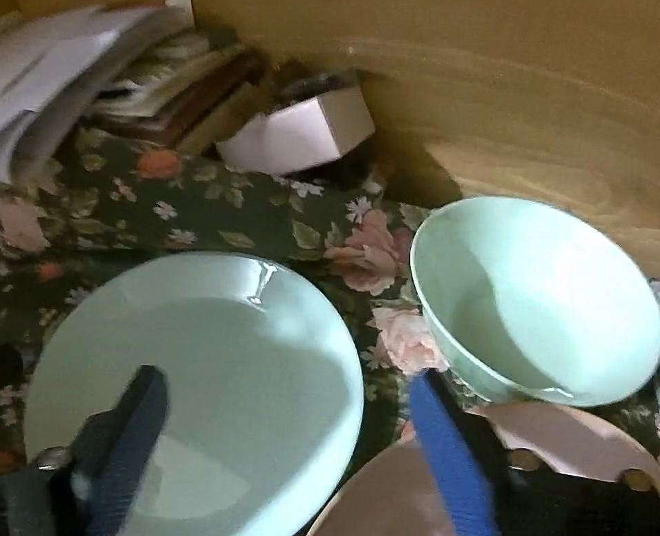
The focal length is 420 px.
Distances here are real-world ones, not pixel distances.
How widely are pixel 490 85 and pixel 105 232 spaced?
241mm

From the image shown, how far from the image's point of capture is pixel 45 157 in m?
0.175

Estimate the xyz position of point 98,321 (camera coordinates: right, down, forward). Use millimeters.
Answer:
(-140, 33, 229)

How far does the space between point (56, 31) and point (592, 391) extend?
395mm

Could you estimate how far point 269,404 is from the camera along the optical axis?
0.666 ft

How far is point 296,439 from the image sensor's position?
0.187 m

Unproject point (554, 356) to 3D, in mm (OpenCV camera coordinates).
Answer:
(130, 50, 215)

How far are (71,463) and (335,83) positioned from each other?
0.212m

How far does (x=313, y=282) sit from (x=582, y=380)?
0.168 m

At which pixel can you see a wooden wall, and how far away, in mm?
(573,91), 197 mm

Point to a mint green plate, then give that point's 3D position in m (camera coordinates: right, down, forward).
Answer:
(223, 406), at (-0.053, 0.071, 0.202)

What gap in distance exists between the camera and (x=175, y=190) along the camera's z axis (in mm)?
203

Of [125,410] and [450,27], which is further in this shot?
[450,27]

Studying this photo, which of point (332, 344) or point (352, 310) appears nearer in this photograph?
point (332, 344)

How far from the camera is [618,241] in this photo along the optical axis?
0.801 feet

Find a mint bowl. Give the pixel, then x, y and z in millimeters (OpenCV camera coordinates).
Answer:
[538,303], at (129, 22, 238)

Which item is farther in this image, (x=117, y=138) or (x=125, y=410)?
(x=117, y=138)

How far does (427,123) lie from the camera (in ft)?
0.833

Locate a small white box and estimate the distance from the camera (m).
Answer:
(298,132), 0.210 m

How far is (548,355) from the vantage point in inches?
8.53

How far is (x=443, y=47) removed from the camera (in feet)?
0.701
